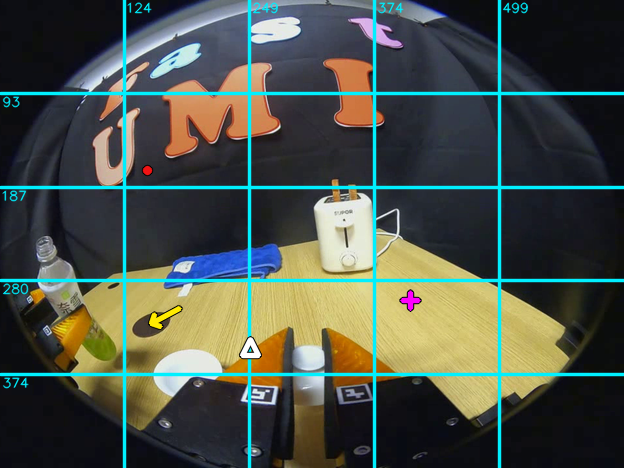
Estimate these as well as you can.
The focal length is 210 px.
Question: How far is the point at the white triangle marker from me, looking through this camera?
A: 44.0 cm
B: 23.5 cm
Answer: B

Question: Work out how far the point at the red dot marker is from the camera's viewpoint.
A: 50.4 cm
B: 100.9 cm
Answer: A

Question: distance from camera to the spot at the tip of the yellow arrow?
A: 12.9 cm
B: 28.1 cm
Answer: B

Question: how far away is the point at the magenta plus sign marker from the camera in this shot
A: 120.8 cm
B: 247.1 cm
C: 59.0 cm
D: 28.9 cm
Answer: D

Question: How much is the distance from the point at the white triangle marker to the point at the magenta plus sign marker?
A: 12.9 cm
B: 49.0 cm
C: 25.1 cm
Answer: C

